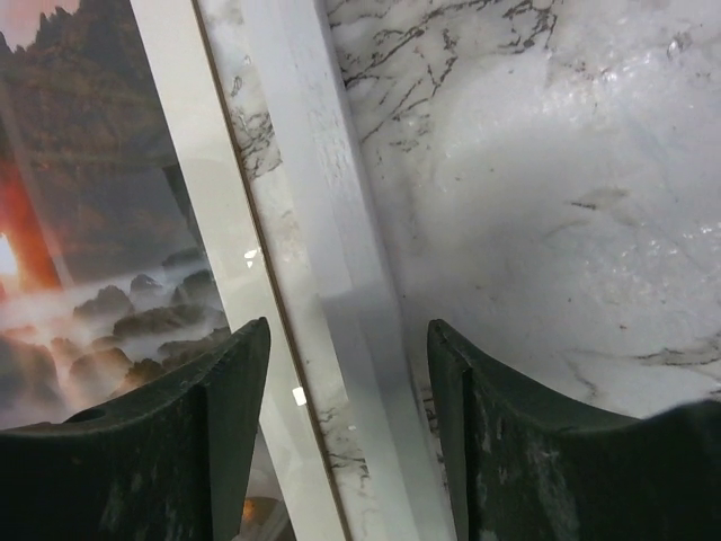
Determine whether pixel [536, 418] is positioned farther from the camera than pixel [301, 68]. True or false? false
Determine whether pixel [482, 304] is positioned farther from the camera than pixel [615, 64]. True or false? true
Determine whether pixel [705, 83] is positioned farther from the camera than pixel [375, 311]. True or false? false
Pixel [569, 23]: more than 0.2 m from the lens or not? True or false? false
